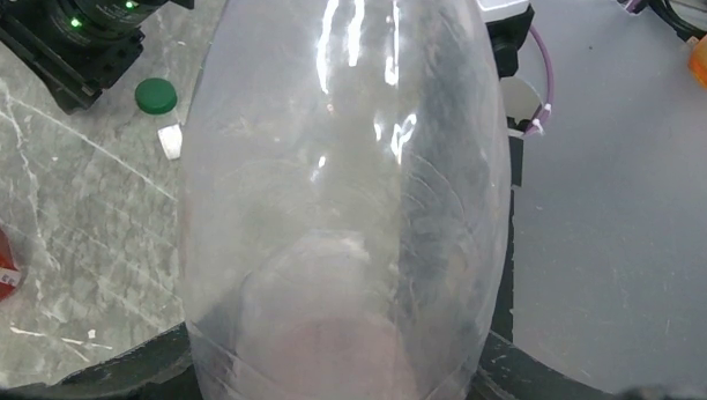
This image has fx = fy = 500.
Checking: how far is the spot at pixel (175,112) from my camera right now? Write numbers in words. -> five hundred thirty-three millimetres
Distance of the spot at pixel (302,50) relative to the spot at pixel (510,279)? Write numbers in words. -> four hundred sixty-seven millimetres
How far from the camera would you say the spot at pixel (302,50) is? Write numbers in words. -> eighty-three millimetres
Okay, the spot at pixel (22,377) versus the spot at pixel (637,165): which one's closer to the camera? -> the spot at pixel (22,377)
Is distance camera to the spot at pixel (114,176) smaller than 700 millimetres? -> yes
